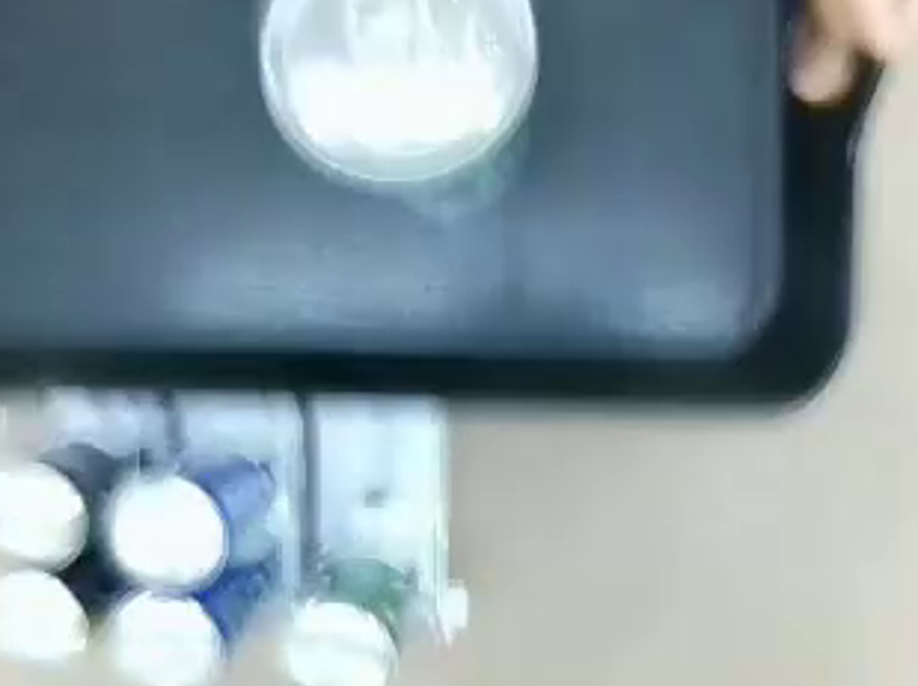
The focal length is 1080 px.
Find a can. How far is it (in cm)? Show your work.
Position in the image: (194, 524)
Opposite edges: (180, 468), (206, 584)
Size in the image = sqrt((206 - 180)**2 + (584 - 468)**2) = 119 px
Actual size ~ 5.1 cm
Distance = focal length * actual size / size in the image = 1080 * 5.1 / 119 = 46.3 cm
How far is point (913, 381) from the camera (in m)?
0.558
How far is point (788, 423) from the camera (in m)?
0.566
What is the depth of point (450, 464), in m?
0.581
